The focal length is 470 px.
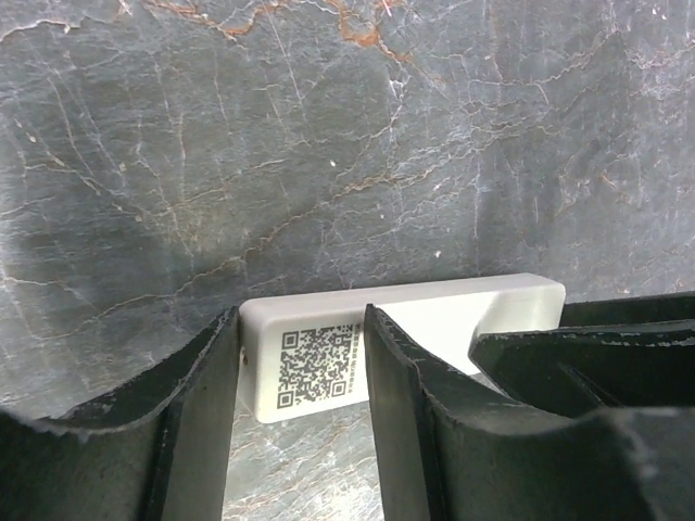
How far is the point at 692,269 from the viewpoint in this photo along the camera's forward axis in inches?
13.32

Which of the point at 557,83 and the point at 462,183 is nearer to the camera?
the point at 462,183

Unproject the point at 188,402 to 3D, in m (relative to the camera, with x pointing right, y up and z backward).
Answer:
(-0.027, -0.024, -0.078)

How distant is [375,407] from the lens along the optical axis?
12.4cm

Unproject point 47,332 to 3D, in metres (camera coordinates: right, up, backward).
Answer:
(-0.081, -0.020, -0.120)

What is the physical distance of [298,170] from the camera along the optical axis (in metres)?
0.15

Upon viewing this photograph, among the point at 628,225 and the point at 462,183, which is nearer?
the point at 462,183

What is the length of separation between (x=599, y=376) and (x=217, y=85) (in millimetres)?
147

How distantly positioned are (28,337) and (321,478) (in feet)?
0.39

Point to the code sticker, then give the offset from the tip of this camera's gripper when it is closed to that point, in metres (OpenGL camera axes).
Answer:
[317,365], offset (0.005, -0.013, 0.001)

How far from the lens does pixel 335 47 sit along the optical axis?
0.512 ft

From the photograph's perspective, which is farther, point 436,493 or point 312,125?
point 312,125

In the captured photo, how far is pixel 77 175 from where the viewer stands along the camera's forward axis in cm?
11.8

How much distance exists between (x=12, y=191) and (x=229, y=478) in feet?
0.37

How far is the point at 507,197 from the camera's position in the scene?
0.22 m

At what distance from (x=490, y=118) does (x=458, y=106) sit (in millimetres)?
19

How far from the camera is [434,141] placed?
0.19 meters

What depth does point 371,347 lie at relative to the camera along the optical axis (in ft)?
0.43
